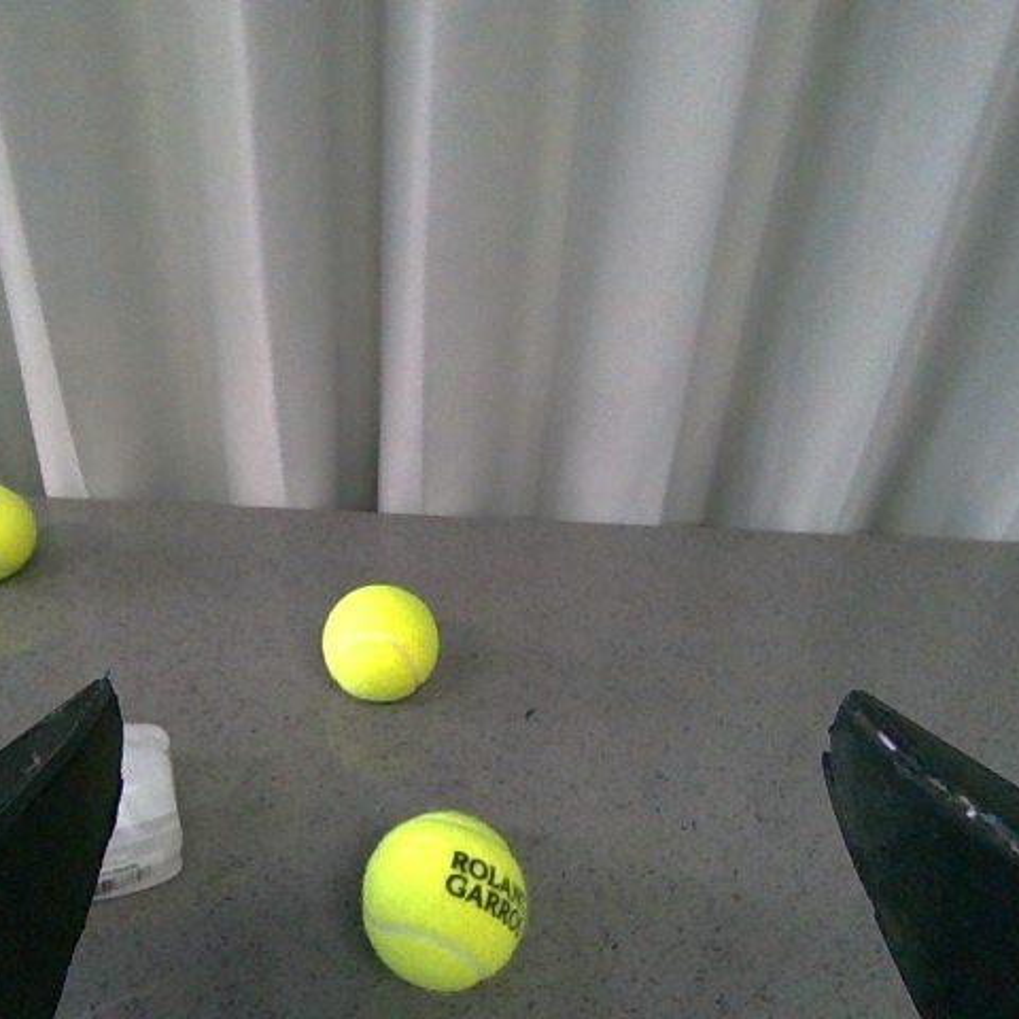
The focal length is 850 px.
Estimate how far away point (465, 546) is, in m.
0.658
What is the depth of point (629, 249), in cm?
58.6
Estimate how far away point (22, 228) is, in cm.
57.3
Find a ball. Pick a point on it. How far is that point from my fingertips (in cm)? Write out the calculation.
Where the fingertips would meet: at (458, 709), depth ≈ 10.0 cm
Ball: at (444, 903), depth ≈ 32.3 cm
Forward = object depth − fingertip depth = 32.3 − 10.0 = 22.3 cm
Right of the fingertips ≈ 1.2 cm
Down from the fingertips ≈ 12.4 cm
Straight-line distance = √(forward² + right² + down²) = √(22.3² + 1.2² + 12.4²) = 25.5 cm
